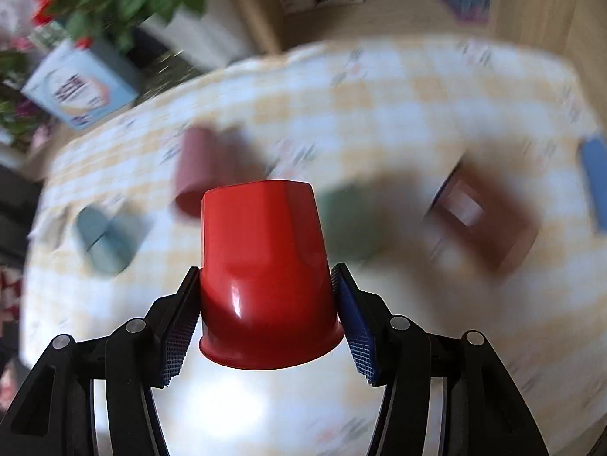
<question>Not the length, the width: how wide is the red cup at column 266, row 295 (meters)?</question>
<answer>0.050 meters or so.</answer>
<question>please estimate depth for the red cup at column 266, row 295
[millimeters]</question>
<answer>About 88 millimeters from the camera.</answer>
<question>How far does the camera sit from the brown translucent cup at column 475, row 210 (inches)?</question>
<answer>Its depth is about 6.2 inches.</answer>
